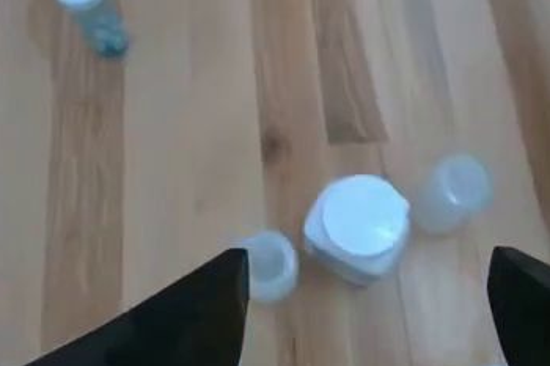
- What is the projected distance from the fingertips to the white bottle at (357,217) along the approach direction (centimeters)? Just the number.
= 12.0
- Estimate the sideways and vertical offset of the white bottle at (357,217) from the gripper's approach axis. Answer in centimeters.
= right by 0.5; down by 4.2
